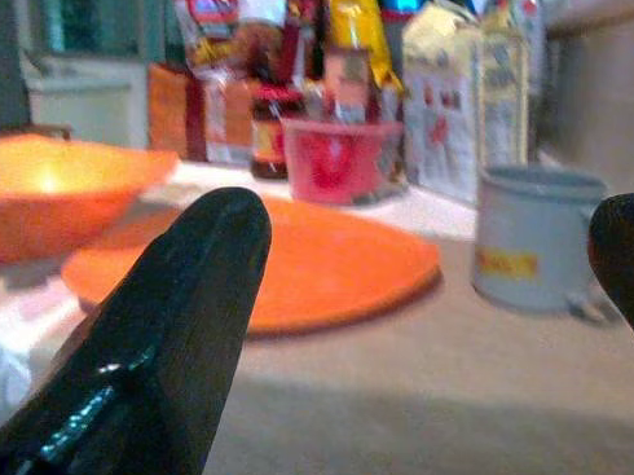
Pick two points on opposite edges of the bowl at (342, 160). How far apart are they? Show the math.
Physical size ≈ 12.1 cm
Edges: (286, 160), (399, 160)
Size in pixels = 399 - 286 = 113 px
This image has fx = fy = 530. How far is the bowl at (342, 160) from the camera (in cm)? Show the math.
Distance from the camera = focal length · physical size / size in pixels = 530 · 12.1 / 113 = 56.8 cm
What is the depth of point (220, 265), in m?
0.076
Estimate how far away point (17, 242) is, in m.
0.337
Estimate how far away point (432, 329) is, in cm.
30.1
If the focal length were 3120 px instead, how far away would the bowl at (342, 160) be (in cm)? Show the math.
Distance from the camera = focal length · physical size / size in pixels = 3120 · 12.1 / 113 = 334.1 cm
